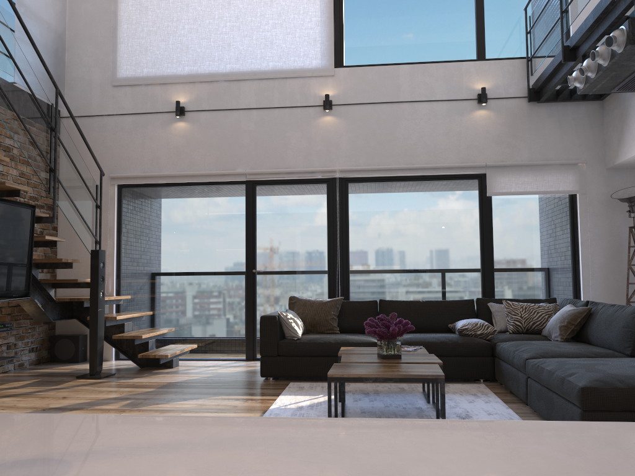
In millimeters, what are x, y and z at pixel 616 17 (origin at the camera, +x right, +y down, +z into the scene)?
(2202, -1688, 4055)

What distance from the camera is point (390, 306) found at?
5540mm

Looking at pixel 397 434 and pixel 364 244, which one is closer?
pixel 397 434

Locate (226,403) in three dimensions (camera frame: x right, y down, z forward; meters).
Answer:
(-0.66, 1.14, 3.98)

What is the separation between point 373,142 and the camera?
615 centimetres

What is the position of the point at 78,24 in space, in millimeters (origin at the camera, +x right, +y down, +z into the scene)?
(-2870, -2666, 6601)

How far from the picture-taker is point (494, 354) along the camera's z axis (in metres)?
4.71

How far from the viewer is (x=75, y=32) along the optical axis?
6596mm

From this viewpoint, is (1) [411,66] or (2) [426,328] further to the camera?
(1) [411,66]

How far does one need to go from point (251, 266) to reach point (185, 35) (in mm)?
2831

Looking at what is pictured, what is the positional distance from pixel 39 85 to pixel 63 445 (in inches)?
186

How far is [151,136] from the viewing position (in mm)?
6416

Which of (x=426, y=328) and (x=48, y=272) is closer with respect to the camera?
(x=426, y=328)

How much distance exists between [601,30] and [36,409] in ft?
16.7

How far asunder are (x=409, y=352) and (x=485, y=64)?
3.69 meters

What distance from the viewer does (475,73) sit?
20.0 ft

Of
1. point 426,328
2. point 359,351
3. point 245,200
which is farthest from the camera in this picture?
point 245,200

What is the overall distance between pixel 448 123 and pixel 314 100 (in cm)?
151

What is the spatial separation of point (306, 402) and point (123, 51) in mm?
4810

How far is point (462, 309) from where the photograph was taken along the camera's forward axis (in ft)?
17.9

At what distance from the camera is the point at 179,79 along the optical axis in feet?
21.1

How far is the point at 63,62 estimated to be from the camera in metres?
6.53

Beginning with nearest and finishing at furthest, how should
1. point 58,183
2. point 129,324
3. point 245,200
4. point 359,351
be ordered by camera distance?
point 359,351, point 58,183, point 129,324, point 245,200
